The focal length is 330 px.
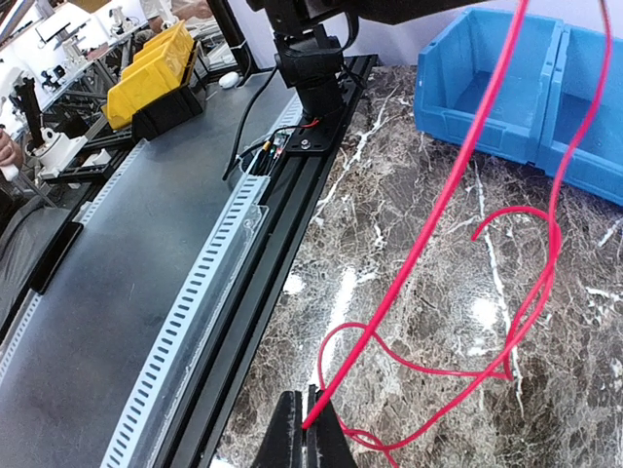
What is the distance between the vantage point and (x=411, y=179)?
0.368 meters

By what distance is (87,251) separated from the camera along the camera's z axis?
497 millimetres

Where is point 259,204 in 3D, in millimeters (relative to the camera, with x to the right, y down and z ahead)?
(-55, -39, 422)

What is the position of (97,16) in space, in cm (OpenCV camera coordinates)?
(-207.7, -221.6, 244.3)

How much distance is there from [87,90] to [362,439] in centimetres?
362.5

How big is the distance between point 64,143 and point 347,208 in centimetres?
84.3

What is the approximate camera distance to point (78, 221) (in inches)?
22.58

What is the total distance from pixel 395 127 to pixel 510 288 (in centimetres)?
27.0

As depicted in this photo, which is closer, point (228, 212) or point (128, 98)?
point (228, 212)

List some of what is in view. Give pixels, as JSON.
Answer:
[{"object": "red cable", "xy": [439, 207]}]

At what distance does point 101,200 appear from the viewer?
58.4 cm

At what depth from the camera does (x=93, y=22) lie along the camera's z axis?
8.017 feet

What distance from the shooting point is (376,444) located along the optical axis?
0.220 meters

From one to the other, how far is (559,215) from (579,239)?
0.034 m

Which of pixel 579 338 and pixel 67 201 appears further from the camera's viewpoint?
pixel 67 201

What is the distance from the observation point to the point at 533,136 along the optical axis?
10.63 inches

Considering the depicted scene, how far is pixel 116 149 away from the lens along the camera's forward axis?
2.344 feet

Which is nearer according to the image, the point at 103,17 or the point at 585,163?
the point at 585,163
